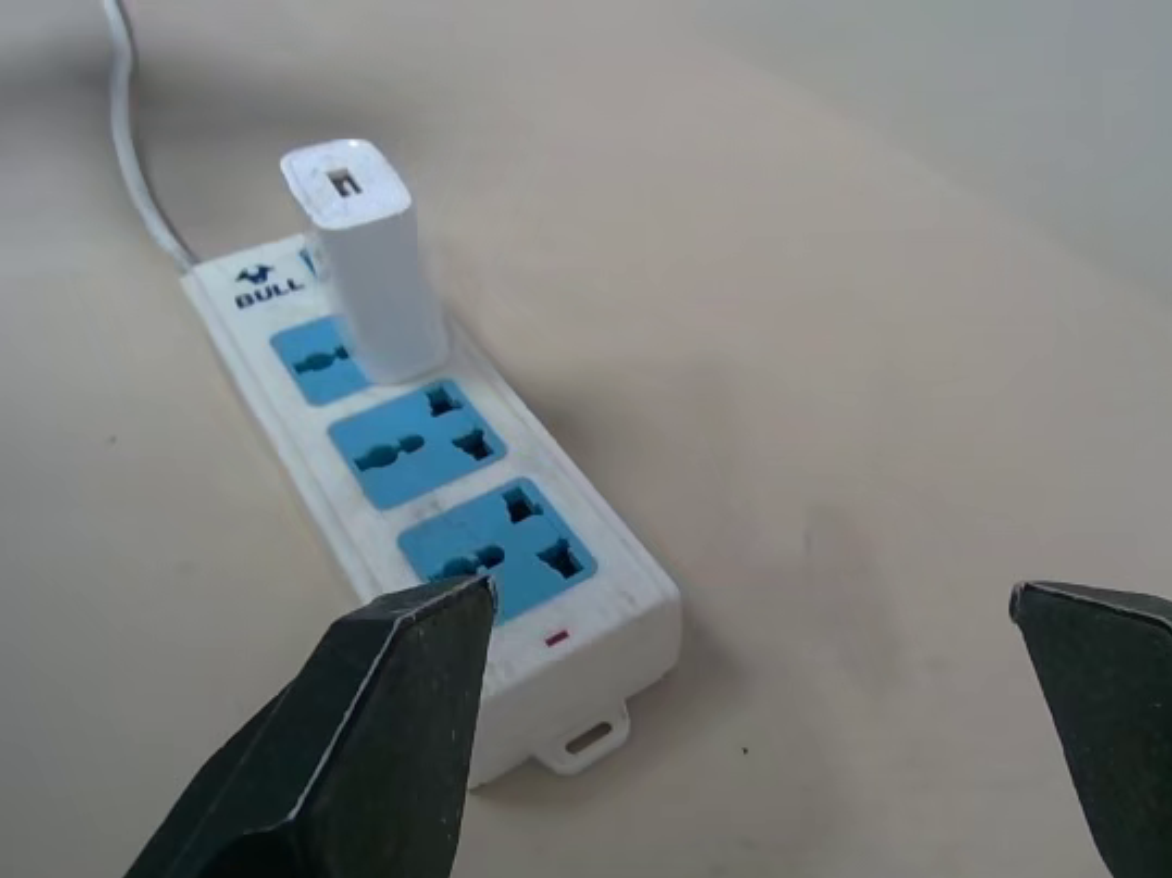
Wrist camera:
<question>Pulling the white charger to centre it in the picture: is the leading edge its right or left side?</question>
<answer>right</answer>
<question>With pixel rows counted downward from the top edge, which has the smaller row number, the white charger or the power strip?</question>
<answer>the white charger</answer>
